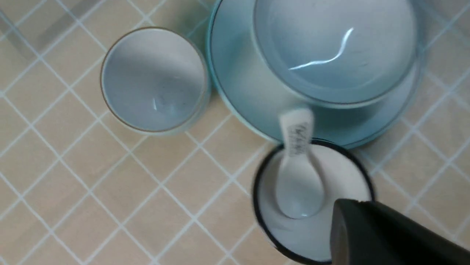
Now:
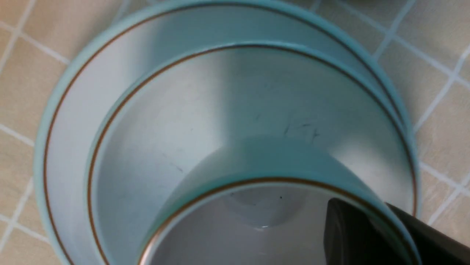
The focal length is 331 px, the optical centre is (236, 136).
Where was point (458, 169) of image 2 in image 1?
[446, 77]
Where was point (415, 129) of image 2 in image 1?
[423, 47]
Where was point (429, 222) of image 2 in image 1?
[426, 105]
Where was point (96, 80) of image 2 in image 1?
out of view
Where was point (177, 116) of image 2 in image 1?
[290, 10]
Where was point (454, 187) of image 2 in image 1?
[443, 87]
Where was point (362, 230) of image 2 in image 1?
on the gripper
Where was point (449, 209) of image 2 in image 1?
[439, 100]
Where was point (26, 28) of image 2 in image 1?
out of view
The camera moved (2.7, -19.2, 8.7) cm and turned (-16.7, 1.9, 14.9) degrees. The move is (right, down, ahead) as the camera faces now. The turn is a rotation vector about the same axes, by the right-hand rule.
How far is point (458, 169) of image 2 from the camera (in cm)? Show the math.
In image 1: (446, 77)
Lens distortion: small
Without the rotation = (446, 77) rotated by (16.7, -1.9, -14.9) degrees = (419, -87)
Parallax in y = -87 - 169 = -256 px
Pixels from centre = -87 - 136 = -223 px
Depth = (focal length * move down - pixels from centre * move ahead) / parallax = (331 * (-19.2) - (-223) * 8.7) / (-256) = (-6355.2 - (-1940.1)) / (-256) = -4415.1 / (-256) = 17.2 cm
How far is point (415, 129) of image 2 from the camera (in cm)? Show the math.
In image 1: (423, 47)
Lens distortion: small
Without the rotation = (423, 47) rotated by (16.7, -1.9, -14.9) degrees = (390, -118)
Parallax in y = -118 - 129 = -247 px
Pixels from centre = -118 - 136 = -254 px
Depth = (focal length * move down - pixels from centre * move ahead) / parallax = (331 * (-19.2) - (-254) * 8.7) / (-247) = (-6355.2 - (-2209.8)) / (-247) = -4145.4 / (-247) = 16.8 cm
